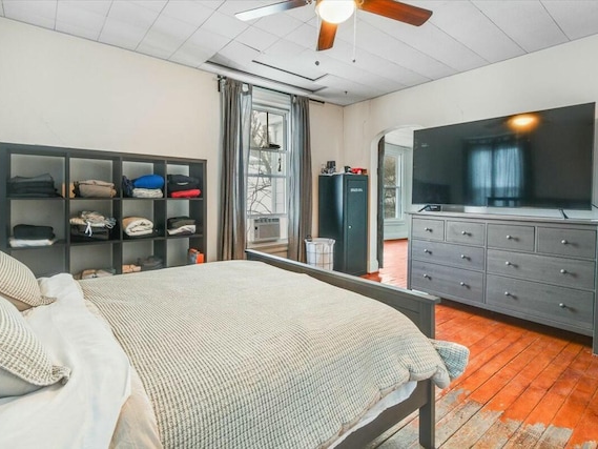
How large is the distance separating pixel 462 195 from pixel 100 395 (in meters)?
3.67

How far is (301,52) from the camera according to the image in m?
3.26

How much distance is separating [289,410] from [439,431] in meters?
1.11

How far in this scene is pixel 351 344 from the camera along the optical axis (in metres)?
1.16

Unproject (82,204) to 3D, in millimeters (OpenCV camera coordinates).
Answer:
(-2014, -186, 2994)

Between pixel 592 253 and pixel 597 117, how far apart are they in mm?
1234

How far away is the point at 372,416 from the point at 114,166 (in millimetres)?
3004

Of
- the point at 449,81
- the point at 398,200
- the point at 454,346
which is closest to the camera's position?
the point at 454,346

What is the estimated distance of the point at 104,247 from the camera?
3128 millimetres

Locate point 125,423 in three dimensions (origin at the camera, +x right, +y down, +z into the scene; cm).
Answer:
(-38, 43, 70)

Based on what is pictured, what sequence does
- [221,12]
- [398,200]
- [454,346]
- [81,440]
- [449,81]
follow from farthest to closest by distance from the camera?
1. [398,200]
2. [449,81]
3. [221,12]
4. [454,346]
5. [81,440]

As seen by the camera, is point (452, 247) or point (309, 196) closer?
point (452, 247)

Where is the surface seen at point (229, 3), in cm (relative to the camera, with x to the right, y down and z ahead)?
(-52, -164, 244)

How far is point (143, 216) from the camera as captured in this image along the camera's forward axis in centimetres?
333

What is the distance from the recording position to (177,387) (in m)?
0.82

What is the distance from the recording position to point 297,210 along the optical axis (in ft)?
14.9

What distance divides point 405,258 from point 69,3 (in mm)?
5946

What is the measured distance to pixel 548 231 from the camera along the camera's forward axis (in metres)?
2.79

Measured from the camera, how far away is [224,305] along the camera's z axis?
1394mm

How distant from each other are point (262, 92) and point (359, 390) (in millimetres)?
3923

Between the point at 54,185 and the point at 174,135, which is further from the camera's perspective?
the point at 174,135

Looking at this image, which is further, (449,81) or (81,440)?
(449,81)

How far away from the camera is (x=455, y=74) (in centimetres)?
385
